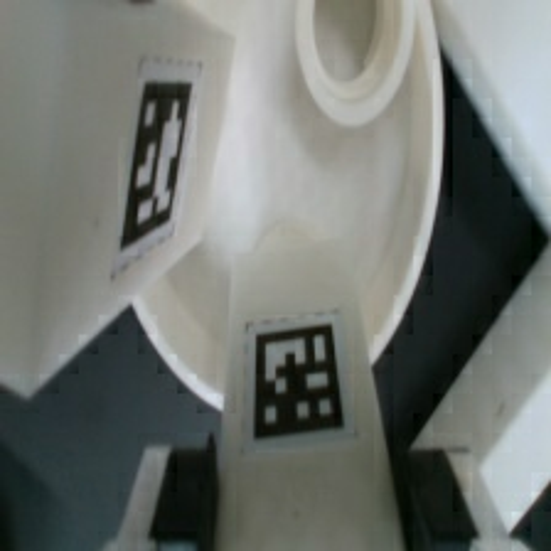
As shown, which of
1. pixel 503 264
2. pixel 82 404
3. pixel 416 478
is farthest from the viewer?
pixel 82 404

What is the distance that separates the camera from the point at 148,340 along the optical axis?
0.166m

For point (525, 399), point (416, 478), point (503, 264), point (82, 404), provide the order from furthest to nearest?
point (82, 404)
point (503, 264)
point (525, 399)
point (416, 478)

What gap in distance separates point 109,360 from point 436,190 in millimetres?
136

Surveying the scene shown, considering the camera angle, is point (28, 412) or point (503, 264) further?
point (28, 412)

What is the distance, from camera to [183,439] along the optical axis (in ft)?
0.574

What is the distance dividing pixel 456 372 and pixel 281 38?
0.104m

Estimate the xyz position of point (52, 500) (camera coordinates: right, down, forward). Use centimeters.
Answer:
(-10.8, 6.2, 18.6)

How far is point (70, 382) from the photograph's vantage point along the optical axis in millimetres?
172

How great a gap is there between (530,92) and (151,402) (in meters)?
0.154

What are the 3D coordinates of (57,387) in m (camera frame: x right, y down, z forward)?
(-0.098, 0.029, 0.173)

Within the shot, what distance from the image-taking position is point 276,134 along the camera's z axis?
144 mm

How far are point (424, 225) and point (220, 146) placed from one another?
0.241 feet

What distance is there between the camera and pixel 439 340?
0.159 metres

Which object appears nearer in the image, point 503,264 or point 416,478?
point 416,478

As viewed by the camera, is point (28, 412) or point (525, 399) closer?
point (525, 399)

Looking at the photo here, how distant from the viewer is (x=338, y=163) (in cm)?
14.4

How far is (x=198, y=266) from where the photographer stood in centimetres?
15.2

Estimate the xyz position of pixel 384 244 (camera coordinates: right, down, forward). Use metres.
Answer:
(0.039, -0.006, 0.145)

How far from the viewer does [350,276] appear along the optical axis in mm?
97

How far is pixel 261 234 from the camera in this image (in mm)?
152

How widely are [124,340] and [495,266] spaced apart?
0.152 m

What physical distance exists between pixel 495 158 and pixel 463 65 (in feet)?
0.112
